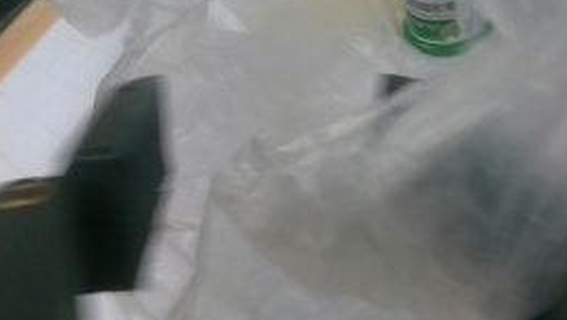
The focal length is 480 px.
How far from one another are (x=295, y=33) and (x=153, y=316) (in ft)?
0.482

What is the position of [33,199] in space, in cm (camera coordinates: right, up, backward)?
(-4.1, -0.6, -7.5)

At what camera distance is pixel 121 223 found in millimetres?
82

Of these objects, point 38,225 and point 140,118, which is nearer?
point 38,225

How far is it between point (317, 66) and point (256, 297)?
10.8 cm

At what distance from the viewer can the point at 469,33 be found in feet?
0.646

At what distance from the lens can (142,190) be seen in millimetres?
86

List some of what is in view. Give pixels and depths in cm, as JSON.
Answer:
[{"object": "green label", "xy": [437, 3], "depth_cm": 18.6}]

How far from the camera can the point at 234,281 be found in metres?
0.188

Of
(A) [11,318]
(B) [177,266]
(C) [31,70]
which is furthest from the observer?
(C) [31,70]

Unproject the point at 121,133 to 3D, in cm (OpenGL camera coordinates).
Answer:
(-3.0, 0.5, -8.5)

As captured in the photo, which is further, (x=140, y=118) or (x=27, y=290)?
(x=140, y=118)

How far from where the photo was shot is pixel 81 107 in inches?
10.98

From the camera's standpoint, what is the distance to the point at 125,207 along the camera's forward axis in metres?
0.082

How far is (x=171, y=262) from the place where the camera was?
20.2cm

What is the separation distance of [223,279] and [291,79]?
97mm

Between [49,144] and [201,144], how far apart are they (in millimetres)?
111

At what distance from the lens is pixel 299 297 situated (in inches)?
6.98
